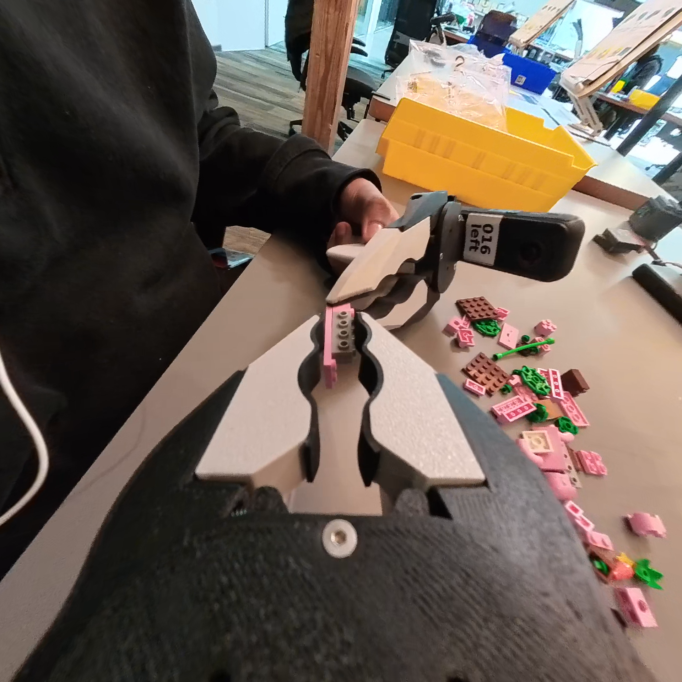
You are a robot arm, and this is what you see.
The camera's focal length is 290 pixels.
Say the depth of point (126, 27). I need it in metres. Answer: Point (126, 27) lies at roughly 0.154 metres from the camera.
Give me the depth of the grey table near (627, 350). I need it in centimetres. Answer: The grey table near (627, 350) lies at roughly 31.9 centimetres from the camera.
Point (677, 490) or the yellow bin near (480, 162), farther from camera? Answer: Out of point (677, 490) and the yellow bin near (480, 162), the one further from the camera is the yellow bin near (480, 162).
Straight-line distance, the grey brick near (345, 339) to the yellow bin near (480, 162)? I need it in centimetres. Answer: The grey brick near (345, 339) and the yellow bin near (480, 162) sit about 43.0 centimetres from each other.
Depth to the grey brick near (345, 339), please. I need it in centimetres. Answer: From the viewpoint of this photo, the grey brick near (345, 339) is 13.9 centimetres away.
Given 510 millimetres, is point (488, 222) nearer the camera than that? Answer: Yes.
